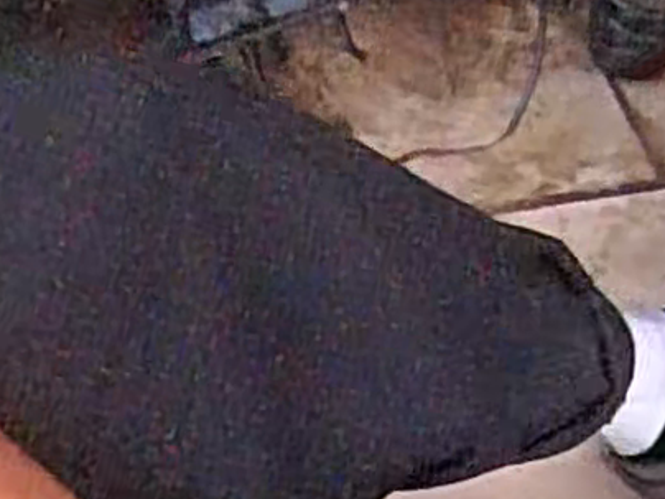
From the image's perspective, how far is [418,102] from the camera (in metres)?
1.04

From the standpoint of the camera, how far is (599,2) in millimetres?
1015

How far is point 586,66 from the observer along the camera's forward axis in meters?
1.05

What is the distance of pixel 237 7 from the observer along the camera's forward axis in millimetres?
946

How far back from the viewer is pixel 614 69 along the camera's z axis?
1.05 metres

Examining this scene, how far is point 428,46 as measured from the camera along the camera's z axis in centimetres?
107.5

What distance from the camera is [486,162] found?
3.153 feet

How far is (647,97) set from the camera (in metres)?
1.03
